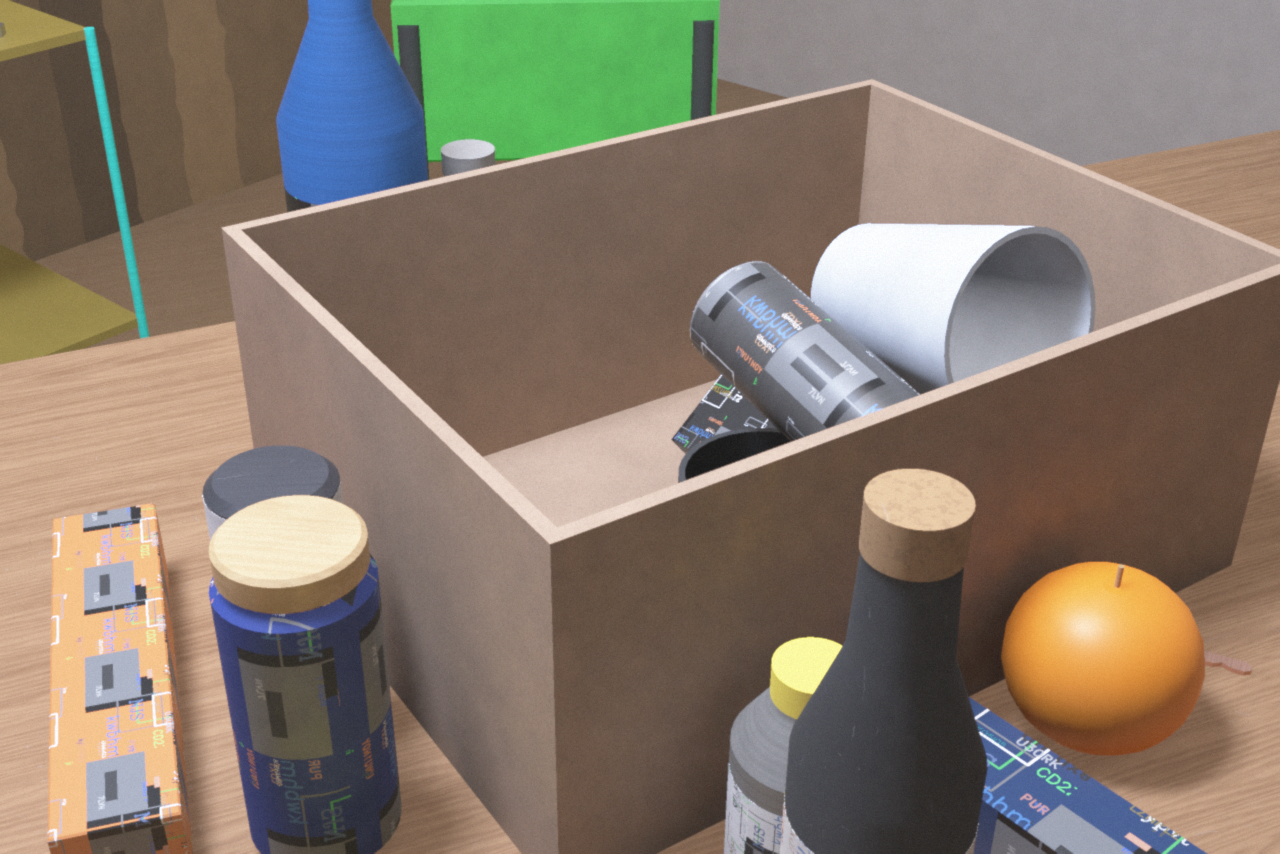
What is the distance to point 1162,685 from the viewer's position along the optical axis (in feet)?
2.02

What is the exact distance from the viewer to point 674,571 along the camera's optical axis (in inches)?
21.27

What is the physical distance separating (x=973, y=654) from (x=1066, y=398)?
126 mm

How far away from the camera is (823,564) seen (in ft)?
1.93

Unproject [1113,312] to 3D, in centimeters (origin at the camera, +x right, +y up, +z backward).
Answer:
(24.5, 5.9, -78.8)

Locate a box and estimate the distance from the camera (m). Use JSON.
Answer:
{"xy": [114, 691], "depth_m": 0.629}

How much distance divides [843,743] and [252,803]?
0.850 ft

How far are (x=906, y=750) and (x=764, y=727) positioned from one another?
10.8 cm

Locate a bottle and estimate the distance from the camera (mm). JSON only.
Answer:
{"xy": [894, 691], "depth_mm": 430}

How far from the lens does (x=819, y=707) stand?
17.74 inches

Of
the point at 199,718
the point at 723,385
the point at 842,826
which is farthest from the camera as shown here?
the point at 723,385

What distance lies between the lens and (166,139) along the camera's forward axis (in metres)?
3.38

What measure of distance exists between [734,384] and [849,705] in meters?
0.27

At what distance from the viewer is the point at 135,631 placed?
66.2 cm

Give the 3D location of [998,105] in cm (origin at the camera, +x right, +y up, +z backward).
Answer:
(88.3, 79.2, -375.5)

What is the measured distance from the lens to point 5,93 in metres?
3.06

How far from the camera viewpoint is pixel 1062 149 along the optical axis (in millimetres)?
3690

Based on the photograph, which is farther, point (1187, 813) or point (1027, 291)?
point (1027, 291)

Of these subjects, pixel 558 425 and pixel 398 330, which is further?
pixel 558 425
